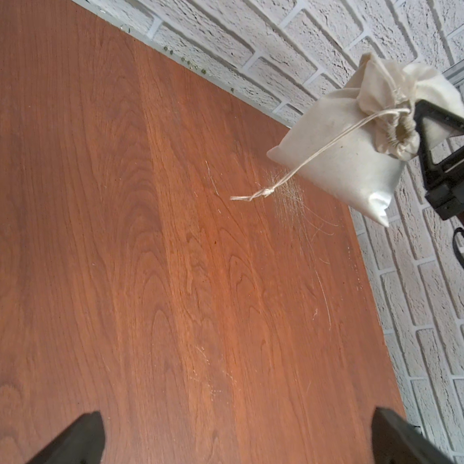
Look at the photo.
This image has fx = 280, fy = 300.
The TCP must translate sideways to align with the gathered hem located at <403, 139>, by 6.5 inches to the right.
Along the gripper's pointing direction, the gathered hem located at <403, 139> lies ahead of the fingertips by 9.5 inches.
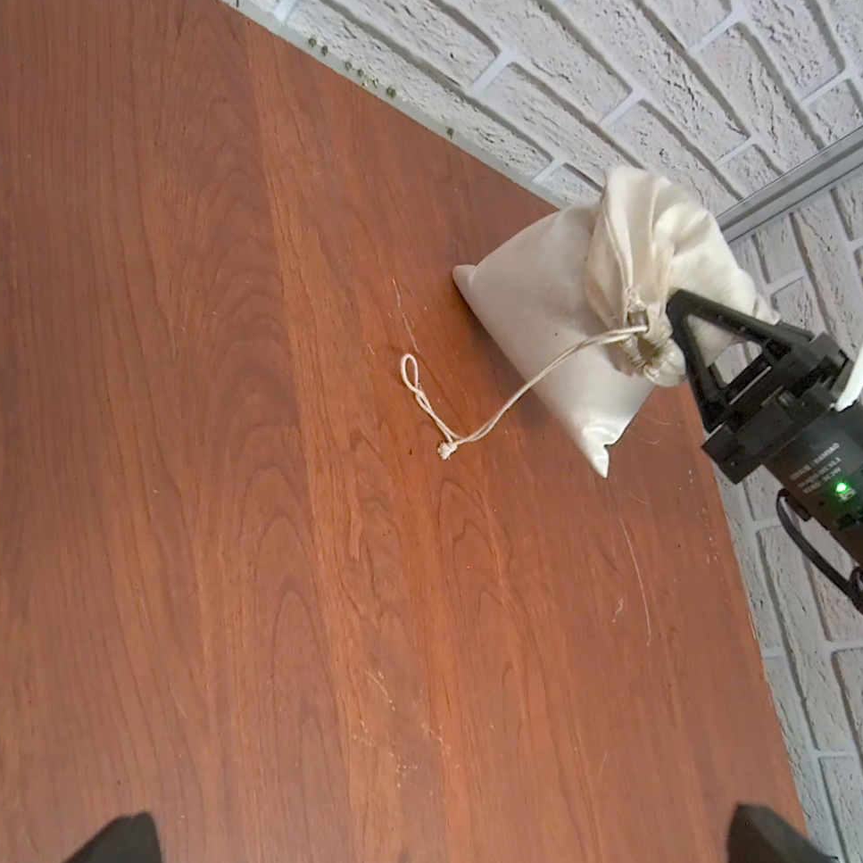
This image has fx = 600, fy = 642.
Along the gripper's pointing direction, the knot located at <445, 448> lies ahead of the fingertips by 12.8 inches.
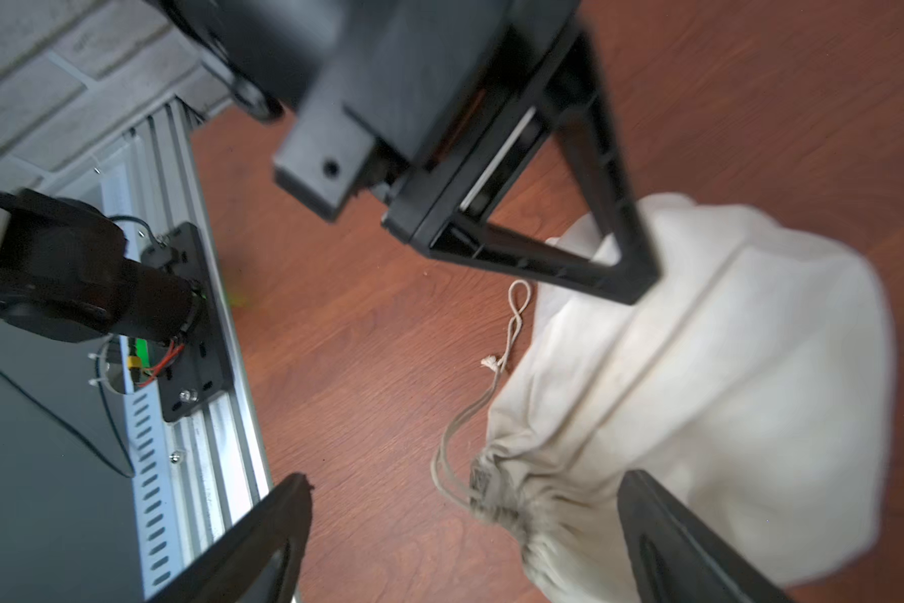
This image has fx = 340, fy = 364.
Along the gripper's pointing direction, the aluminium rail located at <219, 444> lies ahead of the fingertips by 6.1 inches.
